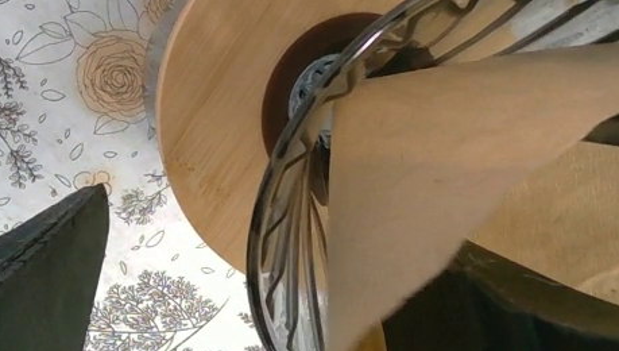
Between point (128, 182) and point (283, 191), what's closest to the camera? Format: JSON
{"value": "point (283, 191)"}

What distance is point (228, 219) from the camera at (cm)? Format: JSON
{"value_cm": 17.3}

What distance is point (60, 269) from the camera at (cm)? Format: JSON
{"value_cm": 11.0}

Is point (518, 249) nearer the camera than point (386, 51) is? Format: JSON
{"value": false}

Estimate the distance between the camera and point (15, 76). In cm, please. Format: JSON
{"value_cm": 23.7}

Q: distance between point (15, 76) and point (128, 182) (cm)? Format: JSON
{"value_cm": 7.0}

